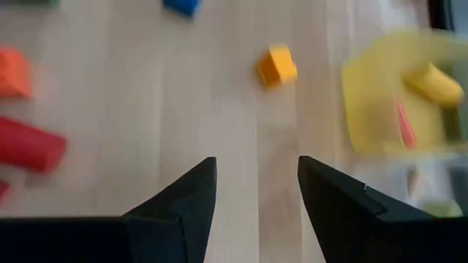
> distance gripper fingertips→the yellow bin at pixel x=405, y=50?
Approx. 0.281m
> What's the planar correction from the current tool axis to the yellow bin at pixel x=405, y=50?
0.193m to the right, 0.048m up
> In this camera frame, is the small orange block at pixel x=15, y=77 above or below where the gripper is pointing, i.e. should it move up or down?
Up
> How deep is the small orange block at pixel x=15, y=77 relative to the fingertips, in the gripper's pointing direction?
Approx. 0.073m
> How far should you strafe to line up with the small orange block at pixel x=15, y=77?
0.164m to the left
